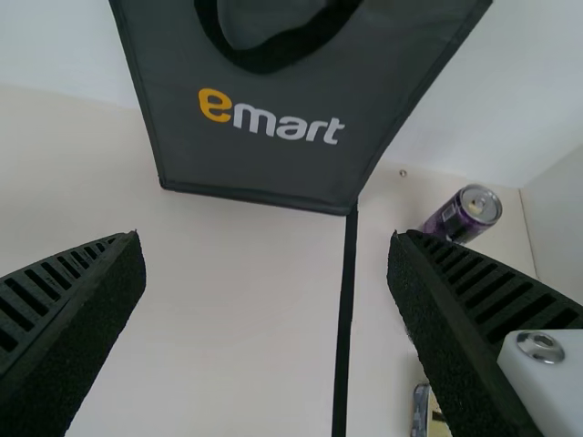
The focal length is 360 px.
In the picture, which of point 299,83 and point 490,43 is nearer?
point 299,83

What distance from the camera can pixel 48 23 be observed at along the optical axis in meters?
0.474

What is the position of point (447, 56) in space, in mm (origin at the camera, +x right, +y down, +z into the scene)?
(130, -135, 297)

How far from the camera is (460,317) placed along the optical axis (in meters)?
0.075

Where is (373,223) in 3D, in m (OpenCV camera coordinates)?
(0.130, 0.009, 0.568)

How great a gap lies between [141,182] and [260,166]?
8.01 inches

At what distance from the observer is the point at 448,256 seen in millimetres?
98

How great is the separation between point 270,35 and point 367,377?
40.8cm

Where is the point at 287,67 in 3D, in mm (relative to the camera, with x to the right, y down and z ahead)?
(-4, -129, 305)

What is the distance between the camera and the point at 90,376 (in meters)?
0.081

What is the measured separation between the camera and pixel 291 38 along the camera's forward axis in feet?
0.923

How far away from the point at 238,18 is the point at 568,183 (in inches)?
21.79

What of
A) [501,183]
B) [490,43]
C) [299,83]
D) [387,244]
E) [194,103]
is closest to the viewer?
[299,83]

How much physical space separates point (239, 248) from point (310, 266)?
10.5 centimetres

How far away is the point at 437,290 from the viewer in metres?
0.084

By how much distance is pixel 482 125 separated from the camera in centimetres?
53.9

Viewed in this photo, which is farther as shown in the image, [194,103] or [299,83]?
[194,103]

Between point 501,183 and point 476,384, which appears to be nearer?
point 476,384

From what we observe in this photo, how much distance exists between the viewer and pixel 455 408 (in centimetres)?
7.0

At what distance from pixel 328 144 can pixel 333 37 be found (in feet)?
0.450

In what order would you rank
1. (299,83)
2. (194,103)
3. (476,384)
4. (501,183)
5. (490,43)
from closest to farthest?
(476,384) → (299,83) → (194,103) → (490,43) → (501,183)

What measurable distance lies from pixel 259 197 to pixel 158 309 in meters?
0.207

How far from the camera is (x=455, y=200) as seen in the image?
0.435 metres
